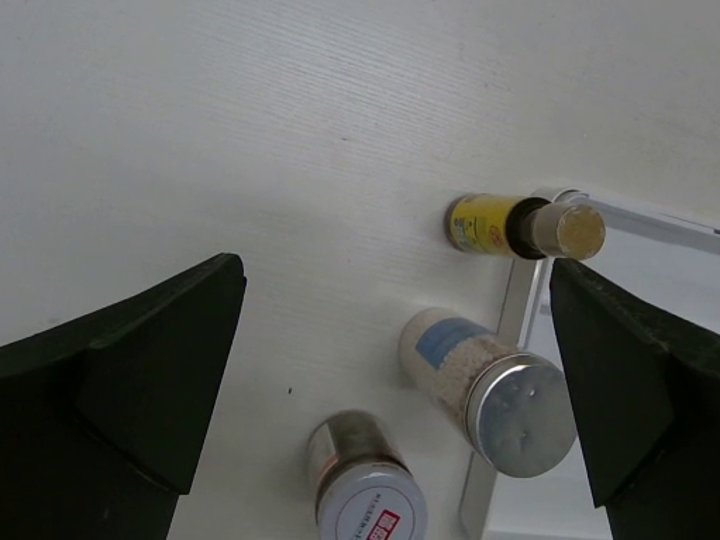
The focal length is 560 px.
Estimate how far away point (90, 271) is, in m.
0.35
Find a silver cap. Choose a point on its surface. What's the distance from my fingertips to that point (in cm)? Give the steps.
Where the fingertips would meet: at (393, 269), depth ≈ 14.9 cm
Silver cap: at (519, 416), depth ≈ 26.5 cm
Forward = object depth − fingertip depth = 26.5 − 14.9 = 11.6 cm
Right of the fingertips ≈ 5.6 cm
Down from the fingertips ≈ 8.4 cm
Distance = √(forward² + right² + down²) = √(11.6² + 5.6² + 8.4²) = 15.4 cm
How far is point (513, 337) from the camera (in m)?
0.39
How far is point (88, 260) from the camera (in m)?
0.35
